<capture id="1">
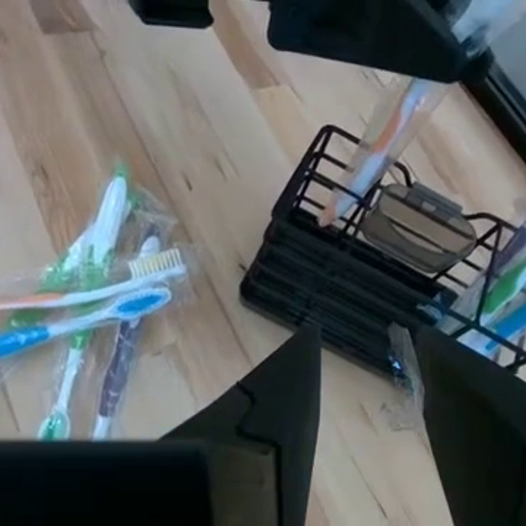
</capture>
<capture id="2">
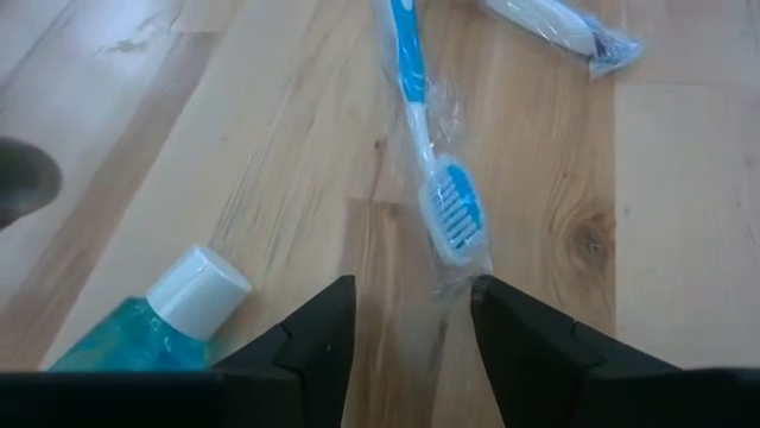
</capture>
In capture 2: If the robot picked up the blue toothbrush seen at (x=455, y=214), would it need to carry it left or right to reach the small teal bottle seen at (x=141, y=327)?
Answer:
left
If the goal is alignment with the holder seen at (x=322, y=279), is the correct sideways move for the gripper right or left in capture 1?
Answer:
left
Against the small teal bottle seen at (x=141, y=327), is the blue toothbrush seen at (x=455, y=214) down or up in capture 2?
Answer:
up
